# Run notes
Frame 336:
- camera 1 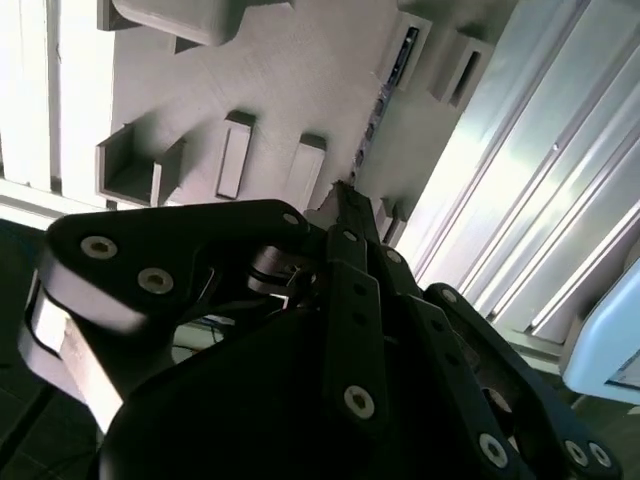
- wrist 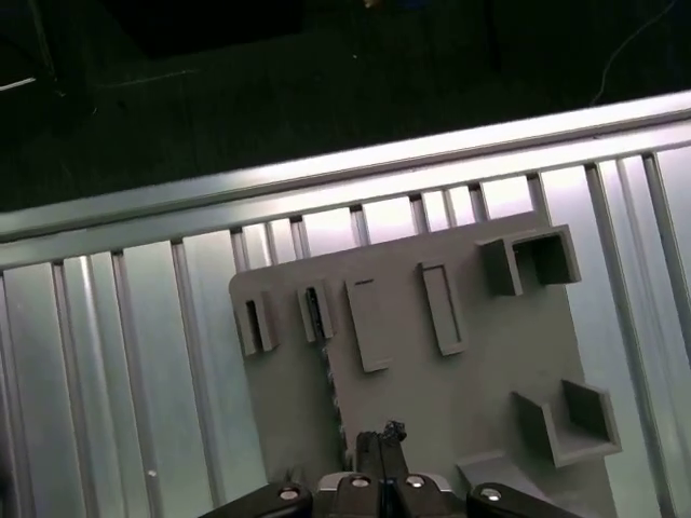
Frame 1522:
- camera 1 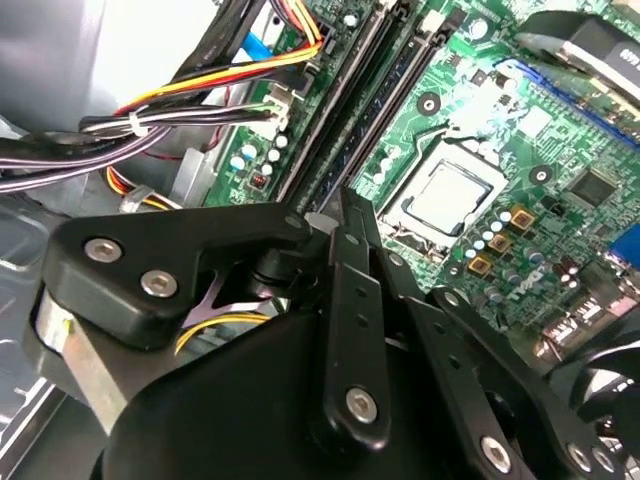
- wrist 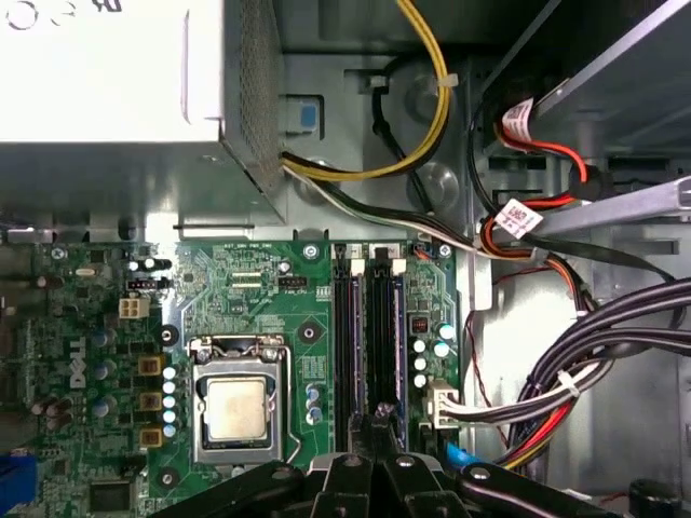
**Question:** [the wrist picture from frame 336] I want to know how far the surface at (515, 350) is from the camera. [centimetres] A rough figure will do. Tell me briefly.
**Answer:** Its depth is about 27 cm.

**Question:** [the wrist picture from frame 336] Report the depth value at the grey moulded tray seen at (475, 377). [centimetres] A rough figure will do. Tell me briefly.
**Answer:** Roughly 27 cm.

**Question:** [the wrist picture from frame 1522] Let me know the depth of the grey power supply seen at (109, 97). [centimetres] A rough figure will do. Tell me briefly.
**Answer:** 9 cm.

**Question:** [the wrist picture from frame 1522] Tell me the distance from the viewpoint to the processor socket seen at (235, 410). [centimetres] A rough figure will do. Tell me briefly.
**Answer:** Somewhere near 22 cm.

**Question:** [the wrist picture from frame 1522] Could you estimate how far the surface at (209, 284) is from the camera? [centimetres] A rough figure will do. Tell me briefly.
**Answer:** Close to 23 cm.

